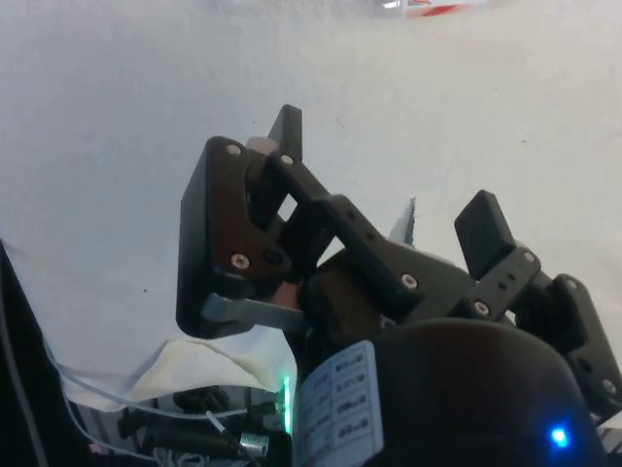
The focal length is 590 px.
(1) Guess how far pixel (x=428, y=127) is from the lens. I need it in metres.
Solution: approximately 0.475 m
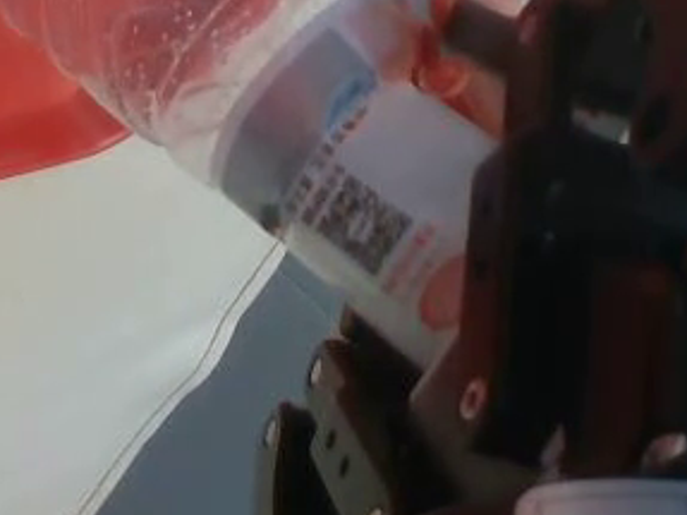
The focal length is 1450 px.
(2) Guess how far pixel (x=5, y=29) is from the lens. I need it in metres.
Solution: approximately 0.367 m
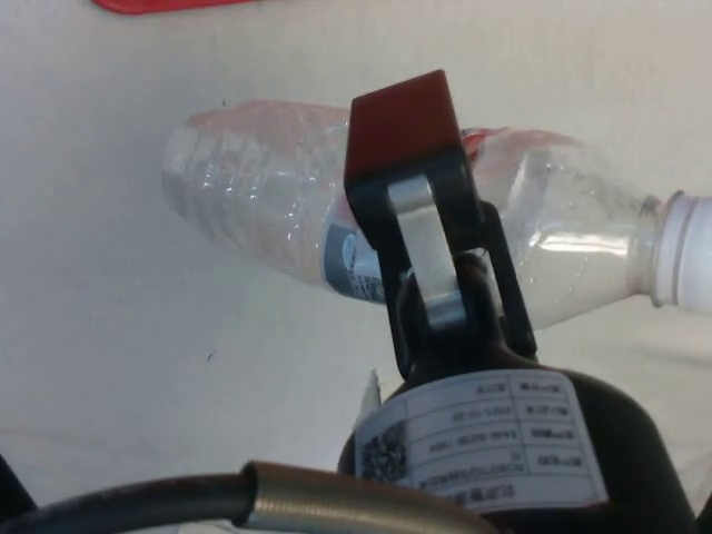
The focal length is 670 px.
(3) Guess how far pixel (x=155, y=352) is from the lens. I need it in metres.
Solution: approximately 0.604 m
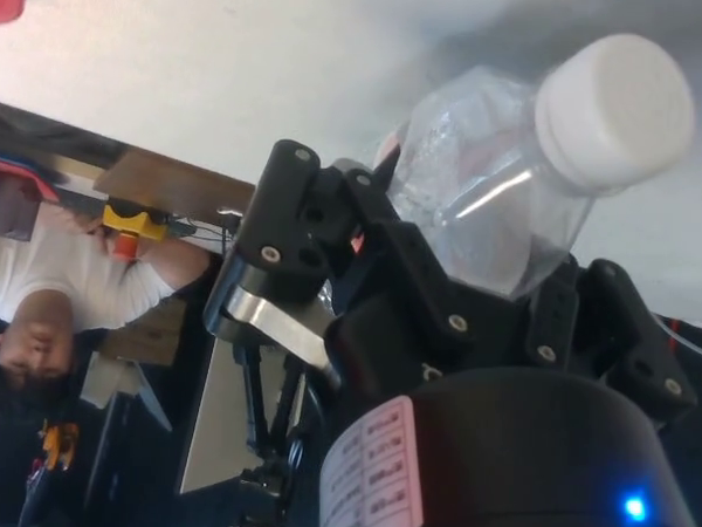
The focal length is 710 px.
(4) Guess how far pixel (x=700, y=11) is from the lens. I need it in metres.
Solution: approximately 0.205 m
